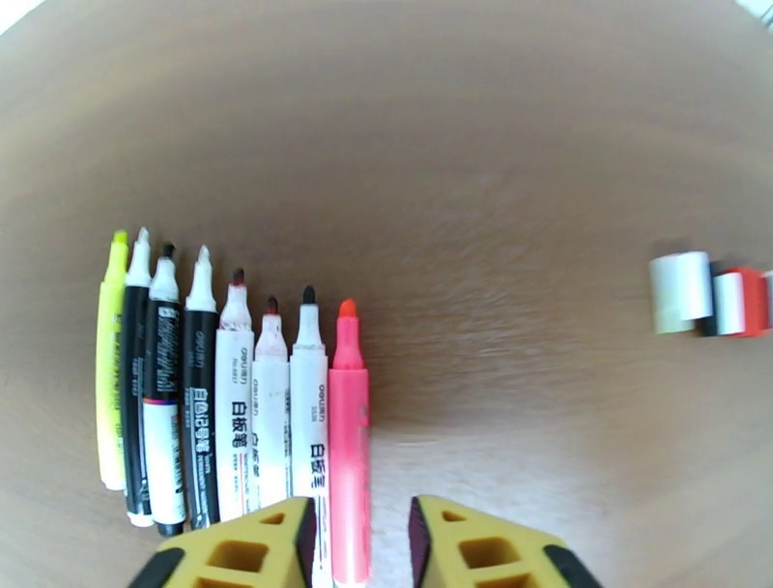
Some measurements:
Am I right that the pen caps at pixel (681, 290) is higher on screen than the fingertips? Yep
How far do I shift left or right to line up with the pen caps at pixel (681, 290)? 6 inches to the right
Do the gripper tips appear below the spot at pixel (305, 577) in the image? Nope
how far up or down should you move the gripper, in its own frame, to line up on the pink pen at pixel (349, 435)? 1 inch down
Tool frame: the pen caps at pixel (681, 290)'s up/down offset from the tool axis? 1 inch up
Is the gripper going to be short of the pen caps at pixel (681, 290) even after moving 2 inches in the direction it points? Yep
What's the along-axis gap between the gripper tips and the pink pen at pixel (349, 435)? Approximately 2 inches
